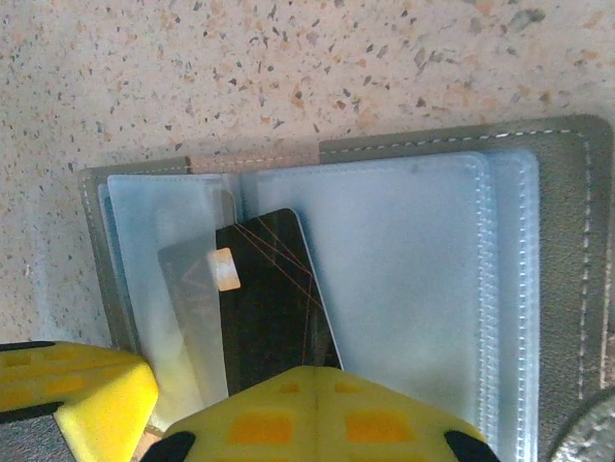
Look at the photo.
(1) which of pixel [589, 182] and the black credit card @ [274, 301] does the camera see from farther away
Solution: The more distant is the black credit card @ [274, 301].
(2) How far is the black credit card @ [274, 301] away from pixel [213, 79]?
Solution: About 2.7 in, straight-line.
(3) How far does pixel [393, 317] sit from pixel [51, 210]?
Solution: 6.5 in or so.
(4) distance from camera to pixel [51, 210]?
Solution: The depth is 7.2 in.
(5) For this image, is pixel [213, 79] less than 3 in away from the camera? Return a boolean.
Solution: False
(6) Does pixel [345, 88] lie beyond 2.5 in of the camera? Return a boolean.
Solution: True
